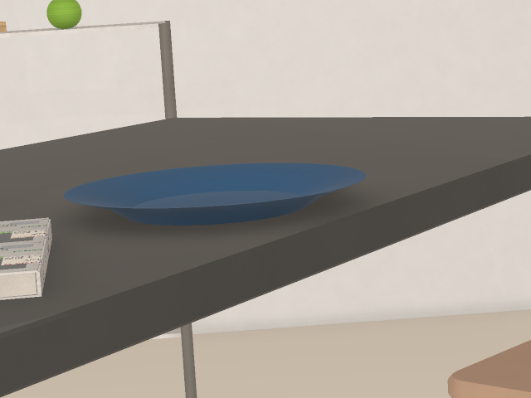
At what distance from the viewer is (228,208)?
0.90 meters

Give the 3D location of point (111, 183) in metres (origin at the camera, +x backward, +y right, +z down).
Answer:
(-1.048, -0.113, -0.011)

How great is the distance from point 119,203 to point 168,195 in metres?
0.05

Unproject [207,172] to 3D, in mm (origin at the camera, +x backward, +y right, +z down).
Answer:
(-1086, -44, -21)

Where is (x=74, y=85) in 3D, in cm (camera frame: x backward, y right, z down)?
(-399.2, -53.5, -31.7)

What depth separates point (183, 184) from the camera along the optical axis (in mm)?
1065

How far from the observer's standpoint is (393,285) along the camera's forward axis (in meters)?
4.12

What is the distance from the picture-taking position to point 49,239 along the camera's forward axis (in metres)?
0.88

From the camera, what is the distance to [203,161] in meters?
1.28

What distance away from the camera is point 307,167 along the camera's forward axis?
41.92 inches

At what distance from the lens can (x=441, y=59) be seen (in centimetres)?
403.7

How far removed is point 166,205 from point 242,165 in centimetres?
10.6

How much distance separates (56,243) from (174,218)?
8.0 cm

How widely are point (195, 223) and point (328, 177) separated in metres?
0.14

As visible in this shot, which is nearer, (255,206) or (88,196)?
(255,206)

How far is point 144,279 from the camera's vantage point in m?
0.77

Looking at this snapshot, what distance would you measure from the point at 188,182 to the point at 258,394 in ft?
8.03

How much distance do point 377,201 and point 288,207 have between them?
0.08 metres

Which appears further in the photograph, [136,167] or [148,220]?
[136,167]

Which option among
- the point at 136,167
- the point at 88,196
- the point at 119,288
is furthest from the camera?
the point at 136,167

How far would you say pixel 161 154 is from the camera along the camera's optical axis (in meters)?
1.36

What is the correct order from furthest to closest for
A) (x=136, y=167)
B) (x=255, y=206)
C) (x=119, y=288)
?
(x=136, y=167), (x=255, y=206), (x=119, y=288)
